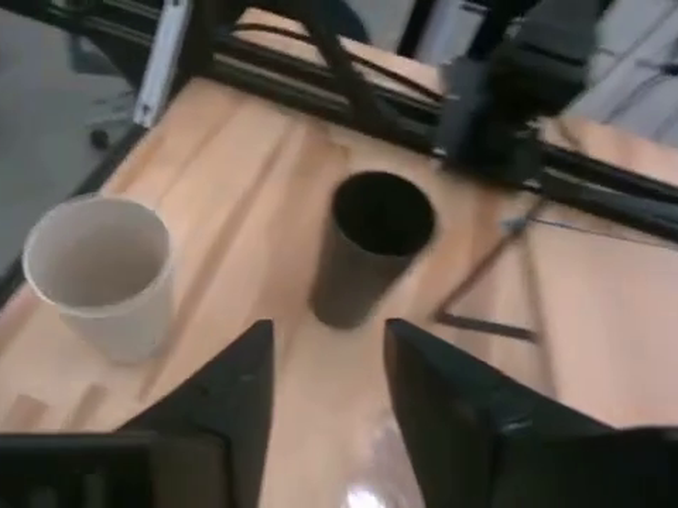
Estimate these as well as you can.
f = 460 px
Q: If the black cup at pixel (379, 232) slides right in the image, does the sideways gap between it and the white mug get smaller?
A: No
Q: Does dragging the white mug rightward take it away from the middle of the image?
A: No
